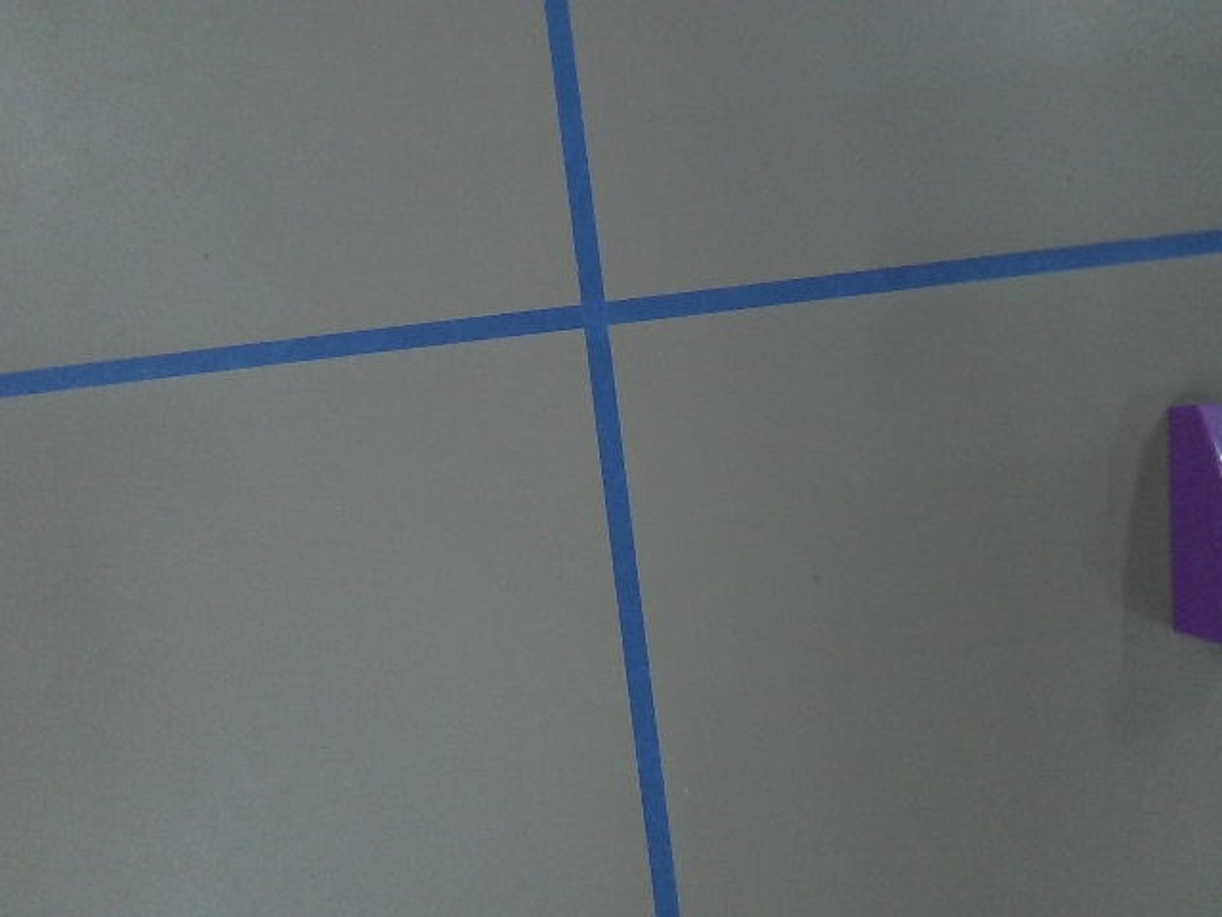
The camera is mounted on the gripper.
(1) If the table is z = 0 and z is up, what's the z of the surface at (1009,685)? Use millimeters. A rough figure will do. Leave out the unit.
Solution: 0
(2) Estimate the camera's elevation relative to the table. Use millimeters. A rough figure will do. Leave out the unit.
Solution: 365
